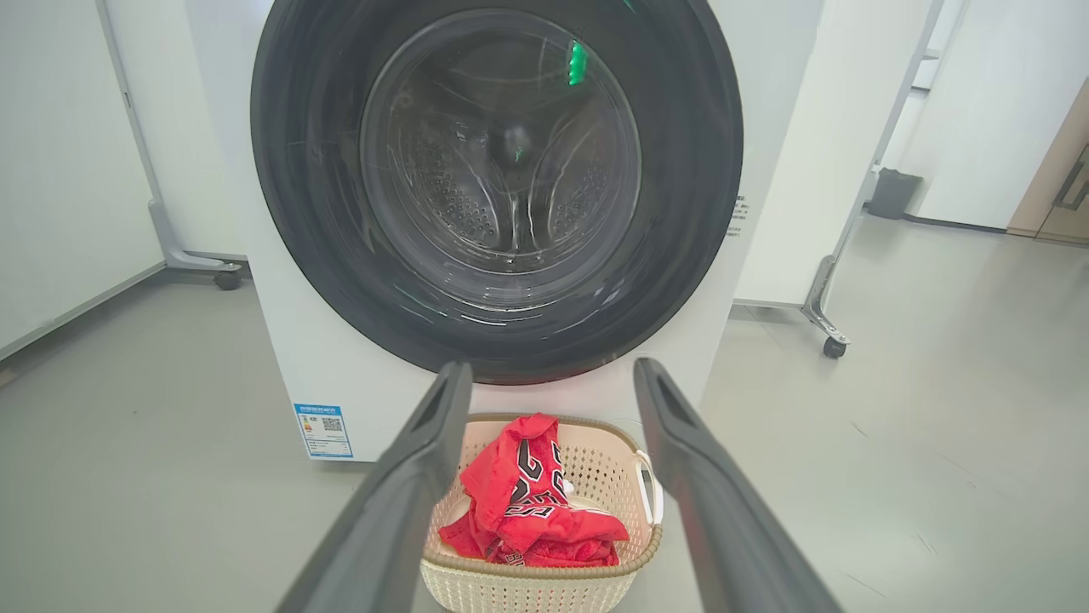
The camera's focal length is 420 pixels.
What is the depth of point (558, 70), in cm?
39.5
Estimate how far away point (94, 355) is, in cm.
73.0
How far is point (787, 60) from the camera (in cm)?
38.7
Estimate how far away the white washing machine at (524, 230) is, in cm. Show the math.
Real size ≈ 54.7 cm
Edge pixels: (242, 230), (751, 230)
Apparent size = 751 − 242 = 509 px
Depth = focal length × real size / apparent size = 420 × 54.7 / 509 = 45.1 cm
